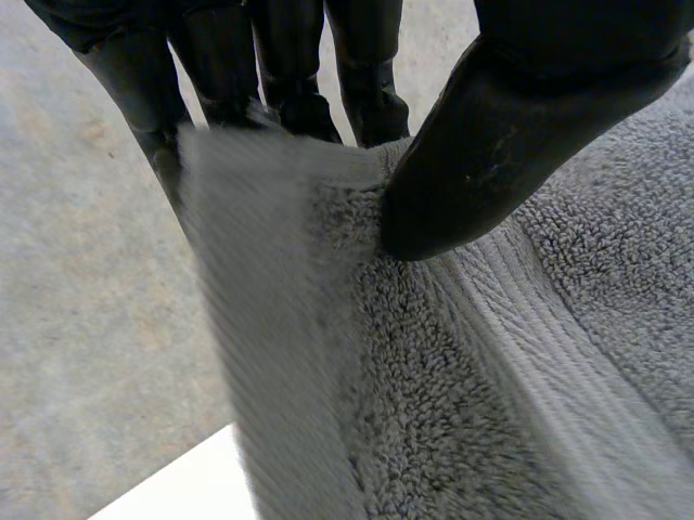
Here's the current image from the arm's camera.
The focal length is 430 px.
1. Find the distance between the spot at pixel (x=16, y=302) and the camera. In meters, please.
0.482
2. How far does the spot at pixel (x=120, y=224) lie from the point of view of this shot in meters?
0.527
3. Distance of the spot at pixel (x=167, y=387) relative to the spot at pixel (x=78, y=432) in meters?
0.106
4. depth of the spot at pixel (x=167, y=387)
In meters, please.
0.535
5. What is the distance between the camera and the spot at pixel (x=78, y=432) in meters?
0.495
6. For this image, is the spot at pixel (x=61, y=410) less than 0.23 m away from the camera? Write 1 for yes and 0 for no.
0
